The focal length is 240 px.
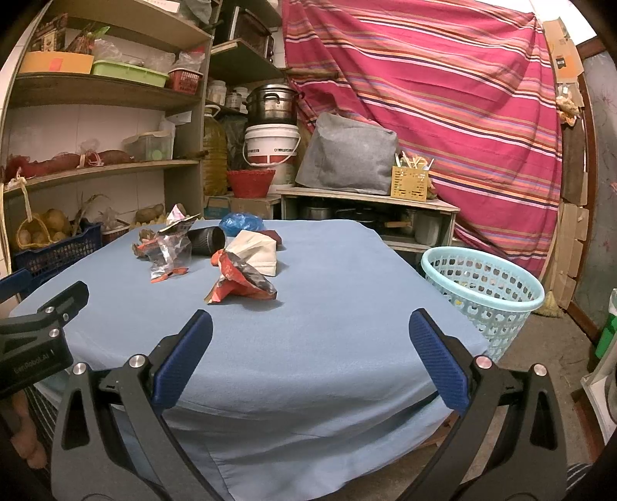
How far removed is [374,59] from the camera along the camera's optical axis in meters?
0.997

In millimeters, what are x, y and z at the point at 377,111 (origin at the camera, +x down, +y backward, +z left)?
(-730, -1116, -379)

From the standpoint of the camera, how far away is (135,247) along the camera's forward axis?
38.4 cm

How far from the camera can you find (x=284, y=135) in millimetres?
1119

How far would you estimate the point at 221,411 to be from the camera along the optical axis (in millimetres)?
160

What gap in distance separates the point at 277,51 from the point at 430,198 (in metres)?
1.300

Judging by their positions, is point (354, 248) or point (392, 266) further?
point (354, 248)

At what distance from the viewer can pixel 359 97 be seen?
1.135m

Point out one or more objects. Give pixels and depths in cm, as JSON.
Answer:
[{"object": "striped red cloth", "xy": [424, 96], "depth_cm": 99.9}, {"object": "red wrapper", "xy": [239, 283], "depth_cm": 25.4}]

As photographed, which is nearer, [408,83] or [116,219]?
[116,219]

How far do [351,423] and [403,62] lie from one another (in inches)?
58.83

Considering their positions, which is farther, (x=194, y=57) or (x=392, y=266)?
(x=194, y=57)

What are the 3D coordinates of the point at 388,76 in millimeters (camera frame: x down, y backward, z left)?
(-933, -1013, -442)

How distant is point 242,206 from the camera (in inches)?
37.53

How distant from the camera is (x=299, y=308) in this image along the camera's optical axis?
0.276m

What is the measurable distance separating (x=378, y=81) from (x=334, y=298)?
1.246 metres

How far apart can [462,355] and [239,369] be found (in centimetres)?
17.4

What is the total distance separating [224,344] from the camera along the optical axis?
0.206 meters
